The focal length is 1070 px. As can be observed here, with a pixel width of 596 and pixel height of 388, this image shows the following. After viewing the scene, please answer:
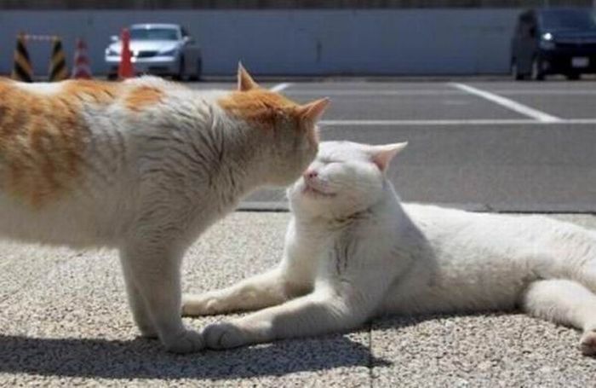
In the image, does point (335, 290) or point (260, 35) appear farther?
point (260, 35)

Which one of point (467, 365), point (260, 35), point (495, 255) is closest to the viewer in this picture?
point (467, 365)

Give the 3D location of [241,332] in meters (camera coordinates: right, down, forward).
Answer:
(-0.22, 0.54, 4.20)

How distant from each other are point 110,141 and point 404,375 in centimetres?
141

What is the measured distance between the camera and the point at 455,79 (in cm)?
2866

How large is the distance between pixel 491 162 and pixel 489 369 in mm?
6377

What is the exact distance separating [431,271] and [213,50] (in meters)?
32.0

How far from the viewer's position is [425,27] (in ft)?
118

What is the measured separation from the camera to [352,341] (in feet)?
14.1

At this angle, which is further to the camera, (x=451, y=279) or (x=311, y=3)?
(x=311, y=3)

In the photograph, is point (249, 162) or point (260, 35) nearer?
point (249, 162)

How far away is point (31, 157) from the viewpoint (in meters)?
4.04

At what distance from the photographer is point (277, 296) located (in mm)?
4863

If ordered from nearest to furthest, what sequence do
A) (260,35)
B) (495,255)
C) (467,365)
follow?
(467,365) < (495,255) < (260,35)

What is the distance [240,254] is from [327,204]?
161cm

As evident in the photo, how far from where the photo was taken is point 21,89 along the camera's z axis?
167 inches

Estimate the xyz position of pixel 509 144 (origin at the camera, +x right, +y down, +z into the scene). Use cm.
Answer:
(223, -52, 1133)

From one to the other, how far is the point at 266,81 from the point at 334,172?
24.4 m

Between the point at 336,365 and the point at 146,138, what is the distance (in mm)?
1126

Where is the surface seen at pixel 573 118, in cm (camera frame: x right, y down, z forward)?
(350, -96, 1364)

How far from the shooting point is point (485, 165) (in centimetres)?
1005

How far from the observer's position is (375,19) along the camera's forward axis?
119 feet

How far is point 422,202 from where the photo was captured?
816 cm
